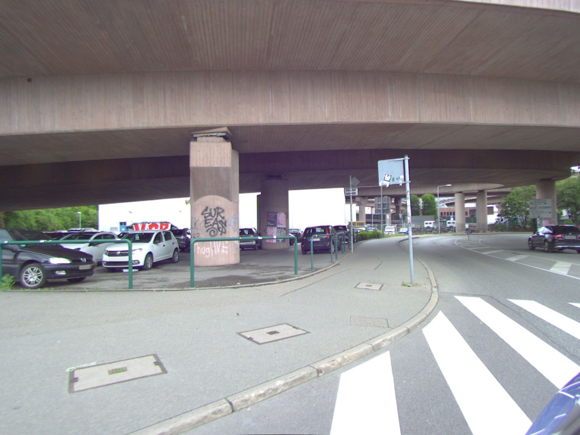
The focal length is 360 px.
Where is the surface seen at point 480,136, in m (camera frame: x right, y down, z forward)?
(9.23, -3.79, 17.70)

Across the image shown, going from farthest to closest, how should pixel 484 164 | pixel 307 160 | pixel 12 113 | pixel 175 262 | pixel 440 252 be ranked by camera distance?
pixel 484 164
pixel 307 160
pixel 440 252
pixel 175 262
pixel 12 113

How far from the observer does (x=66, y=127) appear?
12.5 m

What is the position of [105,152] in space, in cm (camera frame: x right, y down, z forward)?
(-797, -272, 1528)

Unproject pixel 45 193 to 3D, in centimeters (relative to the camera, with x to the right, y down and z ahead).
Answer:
(-1804, -171, 2609)

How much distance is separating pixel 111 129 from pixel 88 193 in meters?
17.4

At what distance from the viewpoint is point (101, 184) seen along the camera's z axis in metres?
24.3

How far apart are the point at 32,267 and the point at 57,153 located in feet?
29.5

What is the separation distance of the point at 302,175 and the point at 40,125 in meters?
17.4

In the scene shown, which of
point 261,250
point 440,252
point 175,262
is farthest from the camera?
point 261,250

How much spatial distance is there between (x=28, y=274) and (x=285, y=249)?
52.9 ft

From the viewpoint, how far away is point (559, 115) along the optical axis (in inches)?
651

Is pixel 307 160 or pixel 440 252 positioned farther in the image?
pixel 307 160

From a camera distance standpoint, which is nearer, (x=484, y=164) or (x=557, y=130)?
(x=557, y=130)

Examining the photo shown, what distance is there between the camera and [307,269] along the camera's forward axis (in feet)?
35.9

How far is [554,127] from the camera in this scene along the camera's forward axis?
17236mm

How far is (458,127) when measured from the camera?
15885mm

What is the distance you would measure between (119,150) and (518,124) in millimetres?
17443

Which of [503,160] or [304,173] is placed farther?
[503,160]

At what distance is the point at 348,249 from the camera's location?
1967cm

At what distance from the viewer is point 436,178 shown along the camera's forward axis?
1370 inches

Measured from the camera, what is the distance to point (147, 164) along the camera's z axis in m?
23.5

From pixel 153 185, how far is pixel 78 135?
13.4 metres
